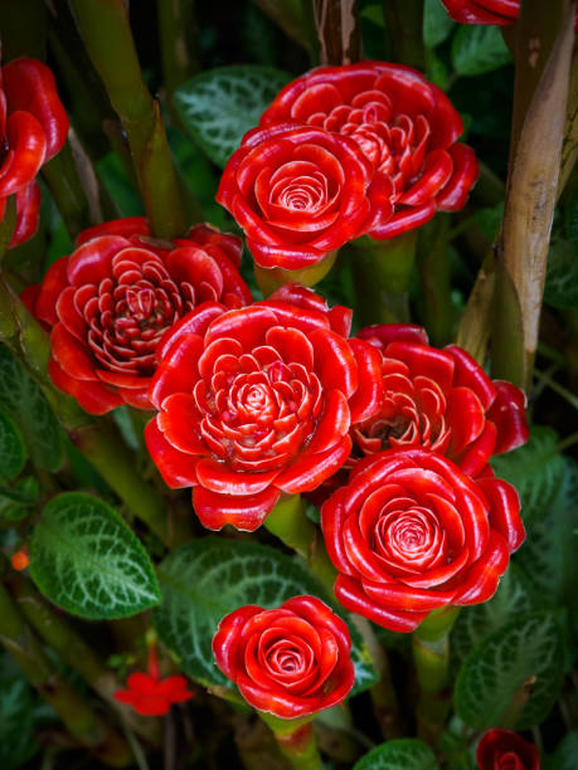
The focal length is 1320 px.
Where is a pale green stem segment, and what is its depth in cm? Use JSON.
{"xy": [433, 671], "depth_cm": 71.5}
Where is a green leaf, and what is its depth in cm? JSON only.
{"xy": [228, 590], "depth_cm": 75.4}
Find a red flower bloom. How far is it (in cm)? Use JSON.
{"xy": [260, 404], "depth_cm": 57.2}
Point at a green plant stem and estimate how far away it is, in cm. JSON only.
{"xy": [76, 653], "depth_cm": 82.3}
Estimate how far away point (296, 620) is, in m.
0.596
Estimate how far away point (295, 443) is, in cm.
57.4
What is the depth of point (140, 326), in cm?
64.9
